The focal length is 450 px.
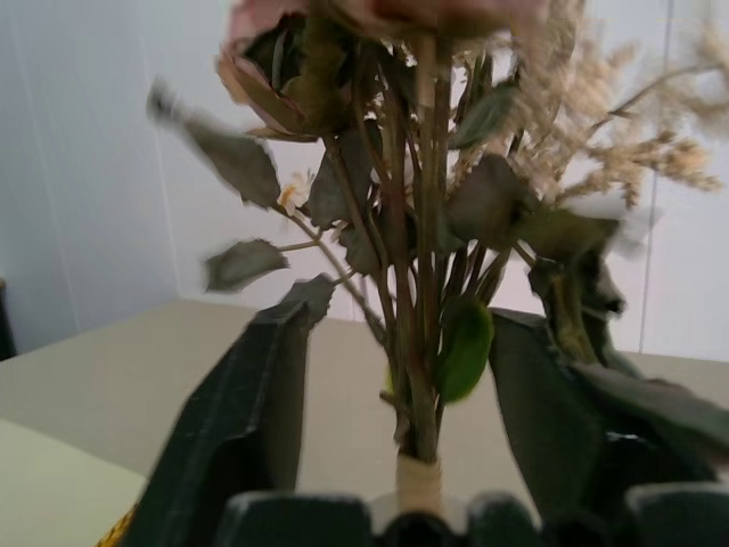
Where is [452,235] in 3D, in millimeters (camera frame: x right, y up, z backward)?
(23, 9, -112)

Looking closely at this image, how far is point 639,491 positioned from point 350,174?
0.09 meters

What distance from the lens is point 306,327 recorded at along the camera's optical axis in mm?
107

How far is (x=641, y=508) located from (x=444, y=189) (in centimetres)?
7.5

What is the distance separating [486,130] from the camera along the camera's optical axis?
0.346ft

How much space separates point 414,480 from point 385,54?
108 millimetres

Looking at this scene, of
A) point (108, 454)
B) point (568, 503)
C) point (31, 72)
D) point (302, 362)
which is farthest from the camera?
point (31, 72)

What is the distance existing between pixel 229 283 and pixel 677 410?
4.92 inches

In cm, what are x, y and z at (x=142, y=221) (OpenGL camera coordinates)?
(-41.3, 9.9, -85.7)

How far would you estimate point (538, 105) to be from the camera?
106mm

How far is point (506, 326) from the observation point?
0.343 feet

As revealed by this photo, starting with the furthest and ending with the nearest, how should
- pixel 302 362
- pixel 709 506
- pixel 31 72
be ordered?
pixel 31 72 → pixel 302 362 → pixel 709 506

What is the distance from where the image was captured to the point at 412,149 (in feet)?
0.35

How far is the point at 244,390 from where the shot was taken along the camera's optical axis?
0.221 ft

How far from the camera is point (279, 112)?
0.381 ft

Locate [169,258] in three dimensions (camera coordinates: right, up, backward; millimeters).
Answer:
(-359, 29, -849)

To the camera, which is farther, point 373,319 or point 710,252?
point 710,252

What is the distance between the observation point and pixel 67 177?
0.91 m

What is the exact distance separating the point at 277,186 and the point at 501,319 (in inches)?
3.09

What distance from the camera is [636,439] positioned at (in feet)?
0.22

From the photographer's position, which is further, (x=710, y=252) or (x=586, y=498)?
(x=710, y=252)

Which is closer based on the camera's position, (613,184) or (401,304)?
(401,304)

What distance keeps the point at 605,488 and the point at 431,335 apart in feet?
0.18
